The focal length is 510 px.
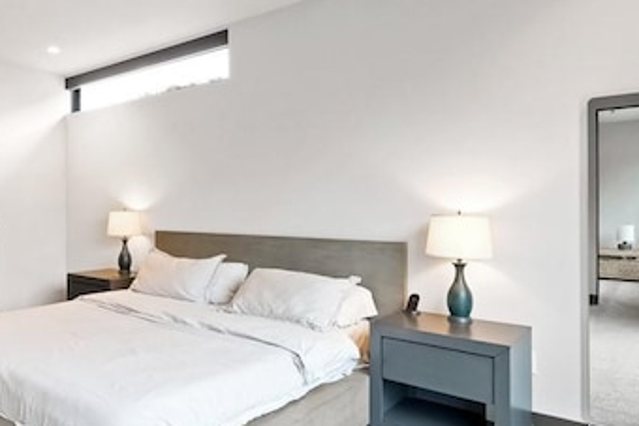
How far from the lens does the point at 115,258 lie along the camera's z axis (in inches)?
203

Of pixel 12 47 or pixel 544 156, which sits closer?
pixel 544 156

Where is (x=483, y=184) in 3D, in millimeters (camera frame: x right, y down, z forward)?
(930, -174, 3245)

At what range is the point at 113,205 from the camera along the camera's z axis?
16.6 feet

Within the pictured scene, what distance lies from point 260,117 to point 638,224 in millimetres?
2498

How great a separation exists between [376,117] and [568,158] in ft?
3.76

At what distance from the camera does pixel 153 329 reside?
291 cm

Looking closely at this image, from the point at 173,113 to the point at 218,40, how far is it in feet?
2.57

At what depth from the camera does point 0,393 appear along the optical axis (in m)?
2.11

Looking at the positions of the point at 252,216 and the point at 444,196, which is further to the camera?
the point at 252,216

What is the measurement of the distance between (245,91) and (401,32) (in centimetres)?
133

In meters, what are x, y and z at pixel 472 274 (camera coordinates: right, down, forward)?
(0.88, 0.36, 3.31)

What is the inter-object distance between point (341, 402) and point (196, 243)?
2093mm

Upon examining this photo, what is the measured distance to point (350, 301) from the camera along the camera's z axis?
3.30 metres

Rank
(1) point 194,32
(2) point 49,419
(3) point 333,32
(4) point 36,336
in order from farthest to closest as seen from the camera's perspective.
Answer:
1. (1) point 194,32
2. (3) point 333,32
3. (4) point 36,336
4. (2) point 49,419

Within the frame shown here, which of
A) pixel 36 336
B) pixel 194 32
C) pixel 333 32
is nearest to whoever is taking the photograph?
pixel 36 336

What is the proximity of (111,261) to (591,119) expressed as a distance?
436 centimetres

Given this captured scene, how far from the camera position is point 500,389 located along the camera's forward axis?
265cm

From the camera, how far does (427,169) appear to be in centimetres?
341

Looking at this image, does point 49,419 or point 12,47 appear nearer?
point 49,419

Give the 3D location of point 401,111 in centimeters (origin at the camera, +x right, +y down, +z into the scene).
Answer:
(50, -67, 350)

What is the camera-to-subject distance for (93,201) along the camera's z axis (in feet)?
17.2

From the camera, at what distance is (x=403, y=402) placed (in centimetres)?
332
